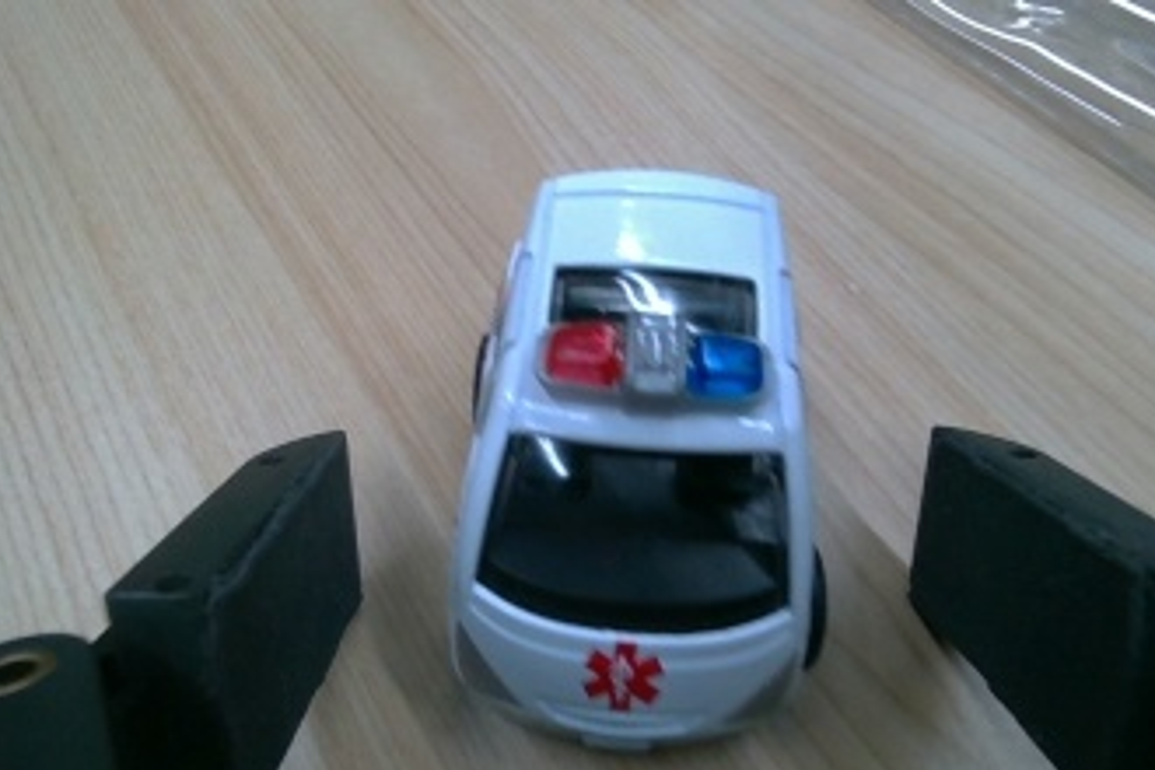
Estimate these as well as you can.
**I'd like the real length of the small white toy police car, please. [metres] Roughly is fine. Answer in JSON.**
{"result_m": 0.07}

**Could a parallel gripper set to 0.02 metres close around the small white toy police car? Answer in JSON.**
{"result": false}

